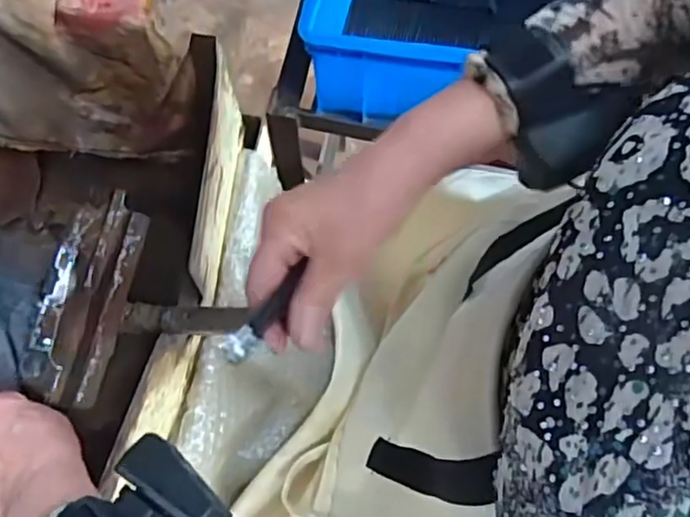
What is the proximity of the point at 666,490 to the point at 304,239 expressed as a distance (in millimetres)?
206

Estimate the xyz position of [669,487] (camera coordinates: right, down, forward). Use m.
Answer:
(0.095, 0.067, 0.187)

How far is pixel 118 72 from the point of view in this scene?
56.5 centimetres

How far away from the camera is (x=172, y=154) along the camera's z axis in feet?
2.156

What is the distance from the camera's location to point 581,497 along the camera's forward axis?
7.81 inches

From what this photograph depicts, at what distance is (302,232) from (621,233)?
162 mm

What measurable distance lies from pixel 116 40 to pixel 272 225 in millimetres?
288

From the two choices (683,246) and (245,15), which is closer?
(683,246)

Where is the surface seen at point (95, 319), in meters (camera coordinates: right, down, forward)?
(-0.189, 0.046, 0.461)

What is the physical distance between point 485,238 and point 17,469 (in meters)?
0.383

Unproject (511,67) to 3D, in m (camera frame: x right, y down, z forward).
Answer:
(0.090, -0.104, 0.343)

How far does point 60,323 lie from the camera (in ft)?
1.519

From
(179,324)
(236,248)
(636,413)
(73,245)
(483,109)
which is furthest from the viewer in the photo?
(236,248)

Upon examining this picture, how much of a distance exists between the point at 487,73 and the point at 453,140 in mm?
40

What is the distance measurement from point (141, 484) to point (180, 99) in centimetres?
35.7

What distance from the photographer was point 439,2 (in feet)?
2.642

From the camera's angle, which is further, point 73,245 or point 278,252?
point 73,245

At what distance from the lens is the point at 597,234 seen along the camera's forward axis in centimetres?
23.8

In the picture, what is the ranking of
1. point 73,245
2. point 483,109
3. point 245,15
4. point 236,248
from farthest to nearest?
point 245,15, point 236,248, point 73,245, point 483,109

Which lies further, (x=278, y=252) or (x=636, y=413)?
(x=278, y=252)

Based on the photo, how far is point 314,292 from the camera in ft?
1.142

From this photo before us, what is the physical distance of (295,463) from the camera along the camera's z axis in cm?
58.2

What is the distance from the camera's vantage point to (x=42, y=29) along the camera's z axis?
1.633ft
